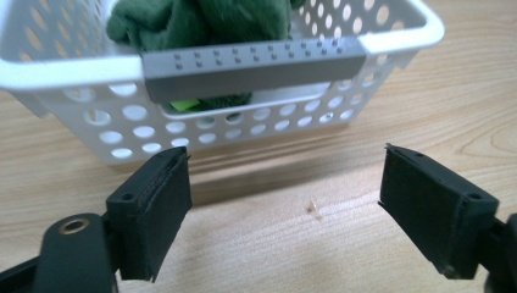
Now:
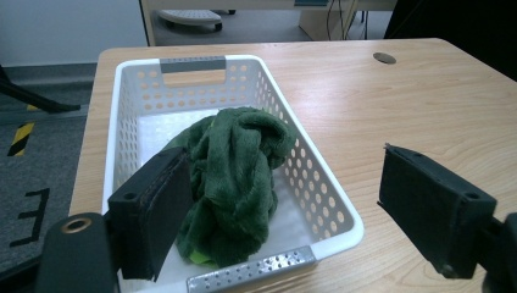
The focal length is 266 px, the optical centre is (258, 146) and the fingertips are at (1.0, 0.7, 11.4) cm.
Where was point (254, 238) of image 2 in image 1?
[263, 31]
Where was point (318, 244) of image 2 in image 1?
[373, 37]
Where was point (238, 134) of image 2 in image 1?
out of view
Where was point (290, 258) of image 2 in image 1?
[326, 47]
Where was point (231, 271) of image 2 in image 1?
[222, 52]
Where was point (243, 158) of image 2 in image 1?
out of view
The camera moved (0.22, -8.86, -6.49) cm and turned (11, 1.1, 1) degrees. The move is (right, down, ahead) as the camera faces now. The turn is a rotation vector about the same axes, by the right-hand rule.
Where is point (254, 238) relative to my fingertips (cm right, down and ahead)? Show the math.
In image 1: (263, 31)
Lens distortion: small
With the camera's turn undone = (263, 31) rotated by (-11, -1.1, -1) degrees = (256, 88)
Disparity in y = 88 - 238 = -150 px
Pixels from centre = 88 - 146 = -58 px
Depth = (focal length * move down - pixels from centre * move ahead) / disparity = (266 * (-8.86) - (-58) * (-6.49)) / (-150) = (-2356.76 - 376.42) / (-150) = -2733.18 / (-150) = 18.2 cm
Right of the camera = (x - centre x) * depth / focal length = (254 - 258) * 18.2 / 266 = -0.3 cm
Down from the camera = (y - centre y) * depth / focal length = (238 - 146) * 18.2 / 266 = 6.3 cm
Offset = (right, down, depth) - fingertips = (-0.3, 6.3, 18.2) - (1.0, 0.7, 11.4) = (-1.3, 5.6, 6.8) cm
Between the fingers? no
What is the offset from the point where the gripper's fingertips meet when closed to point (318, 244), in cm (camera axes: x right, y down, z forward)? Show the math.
In image 1: (373, 37)
Lens distortion: small
With the camera's turn undone = (373, 37) rotated by (-11, -1.1, -1) degrees = (359, 92)
Disparity in y = 92 - 244 = -152 px
Pixels from centre = 92 - 146 = -54 px
Depth = (focal length * move down - pixels from centre * move ahead) / disparity = (266 * (-8.86) - (-54) * (-6.49)) / (-152) = (-2356.76 - 350.46) / (-152) = -2707.22 / (-152) = 17.8 cm
Right of the camera = (x - centre x) * depth / focal length = (318 - 258) * 17.8 / 266 = 4.0 cm
Down from the camera = (y - centre y) * depth / focal length = (244 - 146) * 17.8 / 266 = 6.6 cm
Offset = (right, down, depth) - fingertips = (4.0, 6.6, 17.8) - (1.0, 0.7, 11.4) = (3.0, 5.9, 6.4) cm
Between the fingers? no
